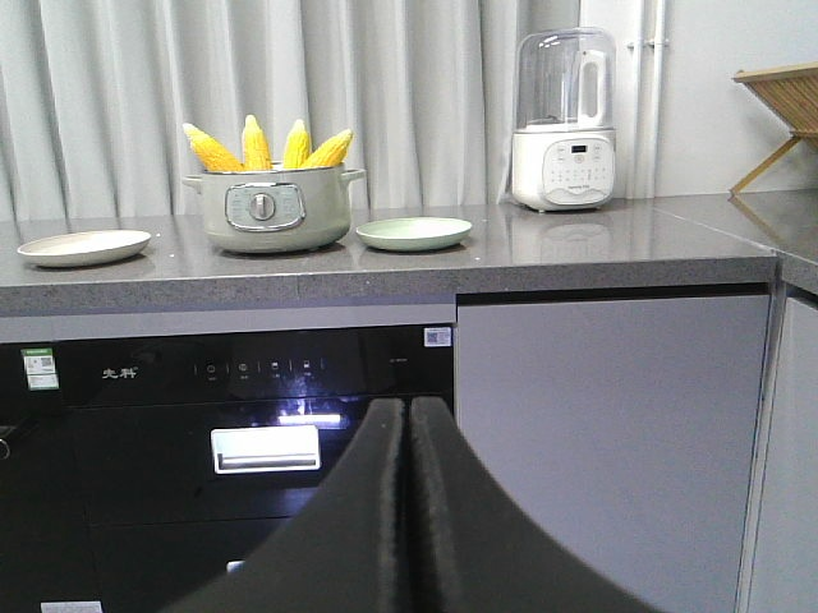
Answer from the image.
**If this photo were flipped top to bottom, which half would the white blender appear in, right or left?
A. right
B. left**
A

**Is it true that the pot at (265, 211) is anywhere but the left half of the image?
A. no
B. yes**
A

